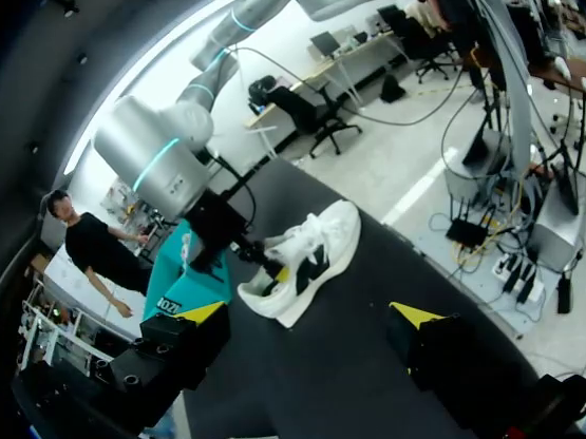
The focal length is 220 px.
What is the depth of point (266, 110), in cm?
251.8
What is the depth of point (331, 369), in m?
0.30
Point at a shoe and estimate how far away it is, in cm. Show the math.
Location: (316, 249)
Endpoints: (253, 310), (353, 205)
Apparent size = √((353 − 253)² + (310 − 205)²) = 145 px
Real size ≈ 27.6 cm
Distance = focal length × real size / apparent size = 220 × 27.6 / 145 = 41.9 cm
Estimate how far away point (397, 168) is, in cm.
165.6
